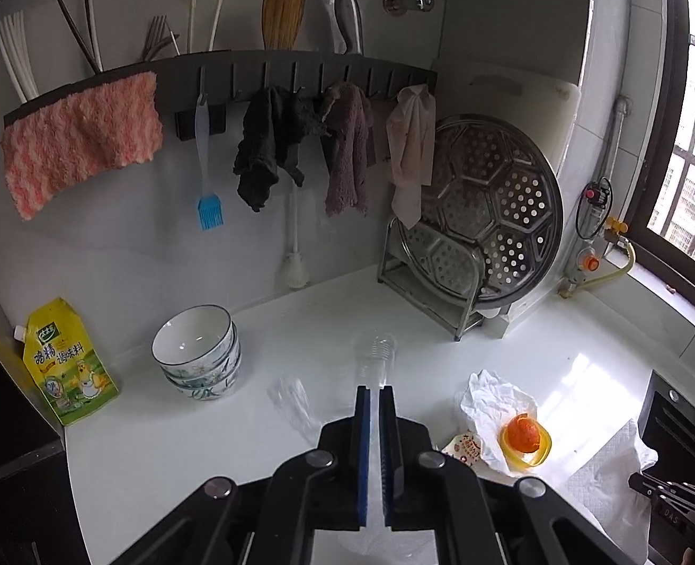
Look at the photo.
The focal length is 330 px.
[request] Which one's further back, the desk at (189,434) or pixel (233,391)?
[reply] pixel (233,391)
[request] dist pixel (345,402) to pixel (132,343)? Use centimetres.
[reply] 34.2 centimetres
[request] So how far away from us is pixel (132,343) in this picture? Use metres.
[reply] 0.418 metres
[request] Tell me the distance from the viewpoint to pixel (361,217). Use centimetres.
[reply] 57.7 centimetres
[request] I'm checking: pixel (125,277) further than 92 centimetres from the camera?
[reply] nope
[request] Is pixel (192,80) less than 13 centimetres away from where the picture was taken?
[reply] nope
